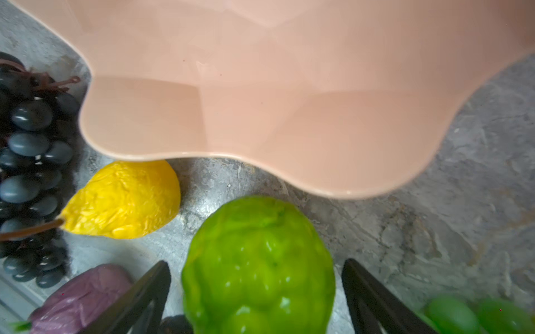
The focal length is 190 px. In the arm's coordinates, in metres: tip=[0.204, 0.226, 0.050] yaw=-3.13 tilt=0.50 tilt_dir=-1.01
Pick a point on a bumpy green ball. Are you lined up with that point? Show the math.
Bumpy green ball: at (258, 269)
Where the gripper would land: (252, 270)
Error right in the picture ≈ 0.008 m
Error up in the picture ≈ 0.015 m
Picture right, in the arm's axes = (cos(yaw), sin(yaw)) = (cos(-3.13), sin(-3.13)) = (-1.000, -0.012)
Picture up, in the arm's axes = (-sin(yaw), cos(yaw)) = (0.012, -1.000)
Move = error right * picture right + error up * picture up = 0.008 * (-1.000, -0.012) + 0.015 * (0.012, -1.000) = (-0.008, -0.015) m
Target = tip + move = (0.204, 0.226) + (-0.008, -0.015) = (0.196, 0.211) m
Length of the move = sqrt((-0.008)^2 + (-0.015)^2) = 0.017 m
Lined up (within 0.02 m)? 0.017 < 0.02, so yes
